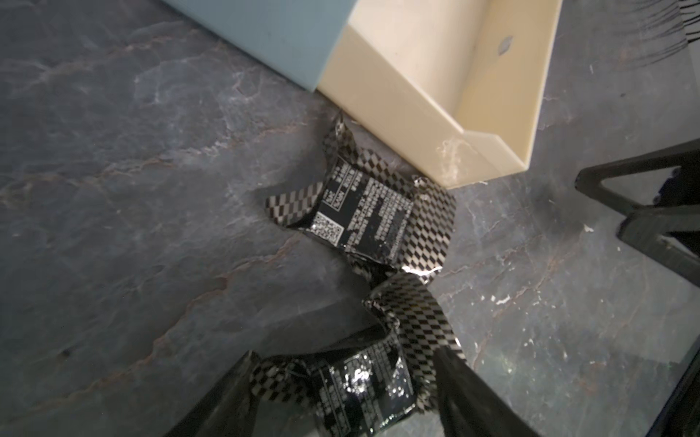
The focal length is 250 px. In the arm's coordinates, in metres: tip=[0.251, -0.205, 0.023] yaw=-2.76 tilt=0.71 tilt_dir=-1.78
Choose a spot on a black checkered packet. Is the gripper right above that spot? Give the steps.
Black checkered packet: pixel (363, 219)
Going straight down, the gripper lands at: (347, 359)
Offset right in the picture ≈ 0.007 m
Offset up in the picture ≈ 0.051 m
Picture right, in the arm's axes = (cos(yaw), sin(yaw)) = (cos(-2.76), sin(-2.76)) = (-0.928, -0.372)
Picture up, in the arm's axes = (-sin(yaw), cos(yaw)) = (0.372, -0.928)
Move = offset right · picture right + offset up · picture up = 0.007 · (-0.928, -0.372) + 0.051 · (0.372, -0.928) = (0.012, -0.050) m
New position = tip + move = (0.251, -0.205) + (0.012, -0.050) = (0.263, -0.255) m
Distance to move = √(0.012² + (-0.050)²) = 0.051 m
Lined up (within 0.02 m)? 0.051 ≥ 0.02, so no
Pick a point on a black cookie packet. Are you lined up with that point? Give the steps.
Black cookie packet: pixel (360, 386)
Going straight down, the gripper lands at: (347, 359)
Offset right in the picture ≈ 0.002 m
Offset up in the picture ≈ -0.007 m
Picture right, in the arm's axes = (cos(yaw), sin(yaw)) = (cos(-2.76), sin(-2.76)) = (-0.928, -0.372)
Picture up, in the arm's axes = (-sin(yaw), cos(yaw)) = (0.372, -0.928)
Move = offset right · picture right + offset up · picture up = 0.002 · (-0.928, -0.372) + (-0.007) · (0.372, -0.928) = (-0.004, 0.006) m
New position = tip + move = (0.251, -0.205) + (-0.004, 0.006) = (0.247, -0.199) m
Distance to move = √((-0.004)² + 0.006²) = 0.007 m
Lined up (within 0.02 m)? 0.007 < 0.02, so yes
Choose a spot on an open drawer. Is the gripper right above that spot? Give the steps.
Open drawer: pixel (386, 110)
Going straight down, the gripper lands at: (347, 359)
Offset right in the picture ≈ 0.013 m
Offset up in the picture ≈ 0.093 m
Picture right, in the arm's axes = (cos(yaw), sin(yaw)) = (cos(-2.76), sin(-2.76)) = (-0.928, -0.372)
Picture up, in the arm's axes = (-sin(yaw), cos(yaw)) = (0.372, -0.928)
Move = offset right · picture right + offset up · picture up = 0.013 · (-0.928, -0.372) + 0.093 · (0.372, -0.928) = (0.023, -0.091) m
New position = tip + move = (0.251, -0.205) + (0.023, -0.091) = (0.274, -0.296) m
Distance to move = √(0.023² + (-0.091)²) = 0.094 m
Lined up (within 0.02 m)? 0.094 ≥ 0.02, so no
